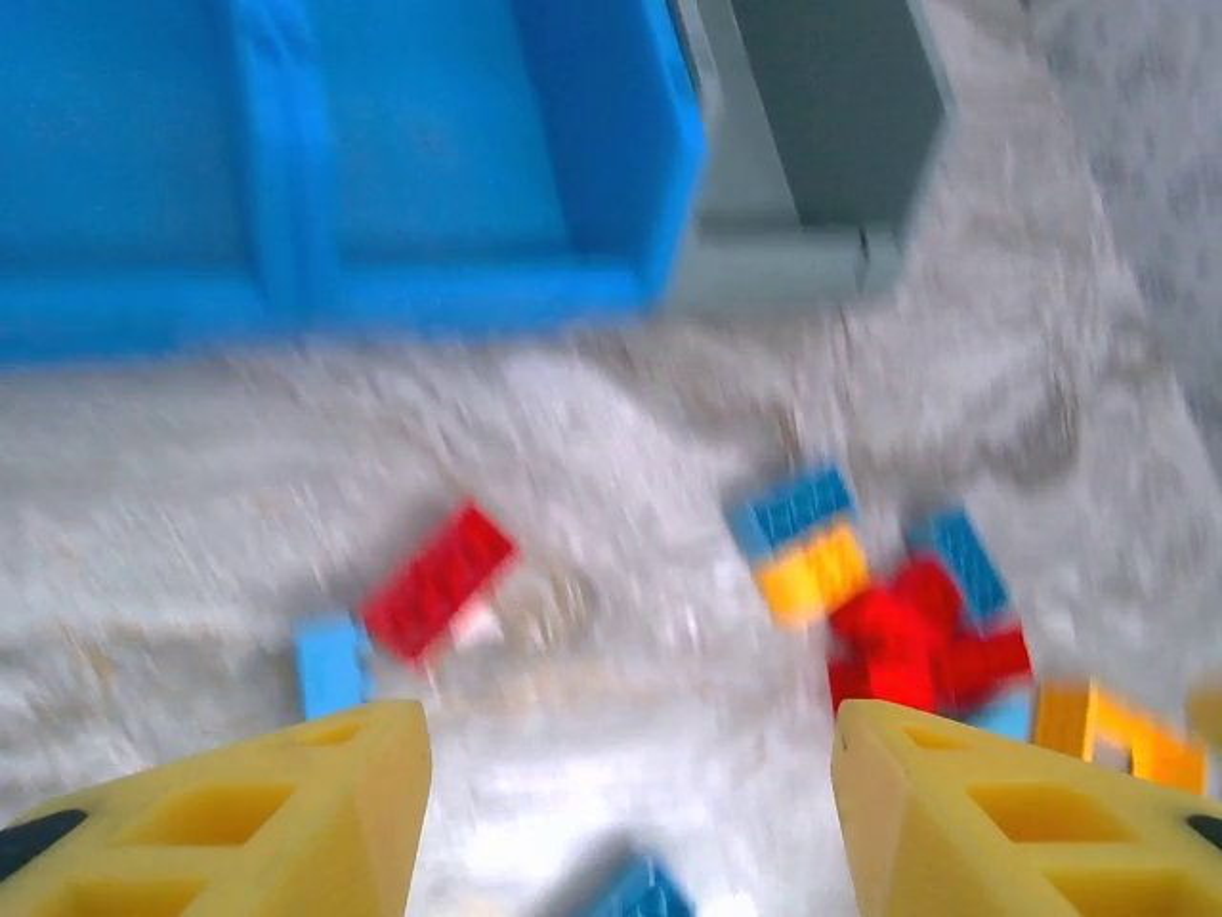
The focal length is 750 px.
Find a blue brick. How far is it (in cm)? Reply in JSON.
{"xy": [948, 535], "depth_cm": 41.3}
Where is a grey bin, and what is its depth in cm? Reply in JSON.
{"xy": [825, 94], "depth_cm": 43.5}
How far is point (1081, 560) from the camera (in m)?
0.484
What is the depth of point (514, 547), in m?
0.313
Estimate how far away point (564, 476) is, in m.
0.354
